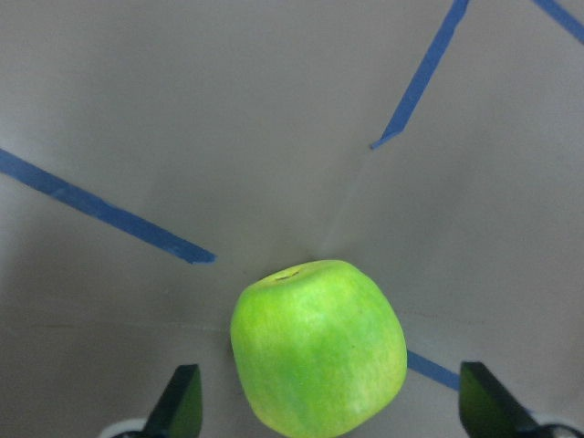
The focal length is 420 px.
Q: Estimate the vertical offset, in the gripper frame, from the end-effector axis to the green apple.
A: 0.7 centimeters up
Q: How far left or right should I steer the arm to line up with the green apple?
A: 0.2 centimeters to the left
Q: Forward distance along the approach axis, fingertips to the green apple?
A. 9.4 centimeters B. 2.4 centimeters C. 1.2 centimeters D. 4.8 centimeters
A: C. 1.2 centimeters
